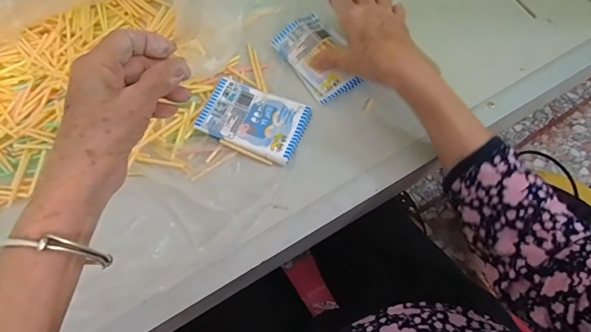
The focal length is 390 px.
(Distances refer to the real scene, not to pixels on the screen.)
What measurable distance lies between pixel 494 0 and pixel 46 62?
1.707ft

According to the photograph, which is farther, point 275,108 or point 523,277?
point 275,108

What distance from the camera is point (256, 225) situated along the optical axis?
1.194 ft

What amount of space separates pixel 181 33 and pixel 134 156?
0.16m

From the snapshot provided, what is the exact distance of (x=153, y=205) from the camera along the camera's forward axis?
14.90 inches

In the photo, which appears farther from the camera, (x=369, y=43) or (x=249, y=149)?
(x=249, y=149)

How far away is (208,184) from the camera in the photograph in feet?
1.26

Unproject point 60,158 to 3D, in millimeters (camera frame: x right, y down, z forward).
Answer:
(-141, -4, 231)

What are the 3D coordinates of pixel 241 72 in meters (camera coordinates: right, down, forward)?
(-0.061, -0.105, 0.435)

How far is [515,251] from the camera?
1.032 feet

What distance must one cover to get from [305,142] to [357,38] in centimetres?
11.2

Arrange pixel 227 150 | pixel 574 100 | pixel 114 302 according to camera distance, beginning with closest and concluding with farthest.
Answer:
1. pixel 114 302
2. pixel 227 150
3. pixel 574 100

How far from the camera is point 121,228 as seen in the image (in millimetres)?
360

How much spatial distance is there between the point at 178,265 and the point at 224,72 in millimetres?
217

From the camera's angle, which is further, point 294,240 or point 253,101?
point 253,101

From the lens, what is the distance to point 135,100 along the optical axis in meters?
0.25

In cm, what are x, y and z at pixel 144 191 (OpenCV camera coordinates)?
(-14.9, 2.5, 38.0)

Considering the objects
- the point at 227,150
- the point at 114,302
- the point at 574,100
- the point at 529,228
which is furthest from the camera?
the point at 574,100

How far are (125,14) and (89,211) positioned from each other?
1.081ft

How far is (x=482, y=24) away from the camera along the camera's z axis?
0.45 meters

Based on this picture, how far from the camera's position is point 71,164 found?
22.9 centimetres

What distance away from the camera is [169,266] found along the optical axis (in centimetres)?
34.2

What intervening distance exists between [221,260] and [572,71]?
0.41 meters
